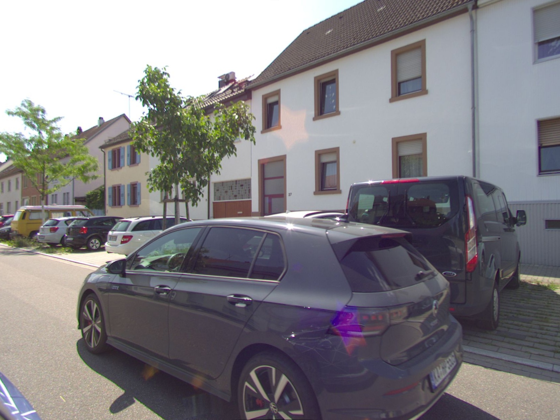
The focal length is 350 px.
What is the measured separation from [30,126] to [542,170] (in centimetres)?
2237

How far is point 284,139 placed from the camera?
15.8 m

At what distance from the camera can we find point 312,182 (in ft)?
48.2

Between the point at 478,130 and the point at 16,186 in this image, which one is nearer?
the point at 478,130

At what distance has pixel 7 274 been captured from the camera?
9372 mm

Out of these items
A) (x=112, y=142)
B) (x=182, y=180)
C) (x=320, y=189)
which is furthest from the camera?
(x=112, y=142)

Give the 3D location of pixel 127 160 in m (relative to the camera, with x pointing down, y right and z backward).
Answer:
(-3.66, -11.46, -26.22)

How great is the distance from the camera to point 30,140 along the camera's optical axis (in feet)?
59.1

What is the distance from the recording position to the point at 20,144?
17.1 meters

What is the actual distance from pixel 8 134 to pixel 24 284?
13.0m

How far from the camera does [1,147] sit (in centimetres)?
1615

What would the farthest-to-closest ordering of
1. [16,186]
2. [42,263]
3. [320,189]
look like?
[16,186] → [320,189] → [42,263]

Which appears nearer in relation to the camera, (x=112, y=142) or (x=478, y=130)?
(x=478, y=130)

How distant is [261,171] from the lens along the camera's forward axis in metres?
16.8

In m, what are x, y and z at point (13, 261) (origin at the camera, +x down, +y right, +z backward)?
(1.78, -9.53, -12.40)

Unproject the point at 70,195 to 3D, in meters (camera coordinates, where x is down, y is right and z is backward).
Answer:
(-1.35, -20.53, -34.05)

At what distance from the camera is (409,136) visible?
11888mm

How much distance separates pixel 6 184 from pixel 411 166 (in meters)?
59.1

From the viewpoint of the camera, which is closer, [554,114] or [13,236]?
[554,114]

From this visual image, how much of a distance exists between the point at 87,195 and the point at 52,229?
20.2 metres

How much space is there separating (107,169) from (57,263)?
18625mm

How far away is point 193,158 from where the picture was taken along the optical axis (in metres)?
9.31

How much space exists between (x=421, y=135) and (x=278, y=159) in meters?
6.45
